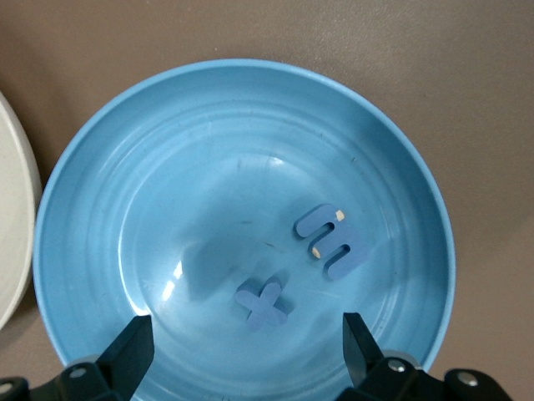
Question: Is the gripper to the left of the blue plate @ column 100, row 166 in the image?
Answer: no

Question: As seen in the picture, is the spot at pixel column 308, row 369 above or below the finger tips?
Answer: below

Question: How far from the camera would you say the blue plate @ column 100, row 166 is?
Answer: 15.9 centimeters

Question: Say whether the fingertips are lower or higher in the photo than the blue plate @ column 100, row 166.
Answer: lower

